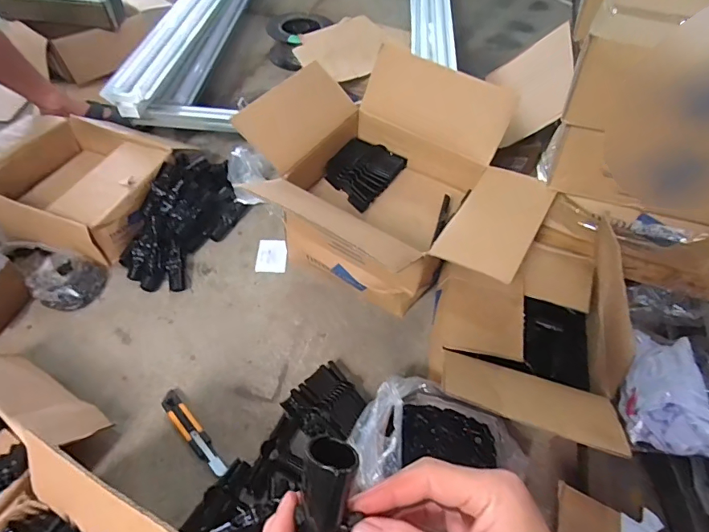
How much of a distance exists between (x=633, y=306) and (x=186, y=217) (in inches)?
37.06

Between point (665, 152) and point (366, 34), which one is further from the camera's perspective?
point (366, 34)

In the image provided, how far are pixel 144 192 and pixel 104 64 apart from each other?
0.717m

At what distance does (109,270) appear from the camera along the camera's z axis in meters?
0.993

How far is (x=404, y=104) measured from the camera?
2.985ft

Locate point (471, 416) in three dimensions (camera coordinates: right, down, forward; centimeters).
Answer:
(19.9, 25.6, 77.0)

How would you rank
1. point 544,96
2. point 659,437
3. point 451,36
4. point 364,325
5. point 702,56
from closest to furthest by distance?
1. point 702,56
2. point 659,437
3. point 364,325
4. point 544,96
5. point 451,36

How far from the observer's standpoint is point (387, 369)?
2.874 ft

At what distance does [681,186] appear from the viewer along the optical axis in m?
0.794

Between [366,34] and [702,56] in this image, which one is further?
[366,34]

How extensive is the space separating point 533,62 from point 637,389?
0.863 metres

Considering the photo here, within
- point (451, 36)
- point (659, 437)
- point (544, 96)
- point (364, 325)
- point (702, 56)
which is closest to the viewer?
point (702, 56)

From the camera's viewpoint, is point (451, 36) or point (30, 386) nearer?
point (30, 386)

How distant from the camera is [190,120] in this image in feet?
3.836

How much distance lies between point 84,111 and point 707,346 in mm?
1512

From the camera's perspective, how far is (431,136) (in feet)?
2.998

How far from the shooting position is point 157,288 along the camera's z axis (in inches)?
38.14

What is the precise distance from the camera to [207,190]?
1076mm

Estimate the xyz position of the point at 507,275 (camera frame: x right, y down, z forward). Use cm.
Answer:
(23.5, 1.4, 69.6)

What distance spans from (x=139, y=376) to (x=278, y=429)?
0.973ft

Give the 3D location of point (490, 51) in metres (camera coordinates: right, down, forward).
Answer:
(0.512, -0.808, 1.702)

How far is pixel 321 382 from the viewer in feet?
2.719

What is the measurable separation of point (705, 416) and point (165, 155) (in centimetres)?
115.6
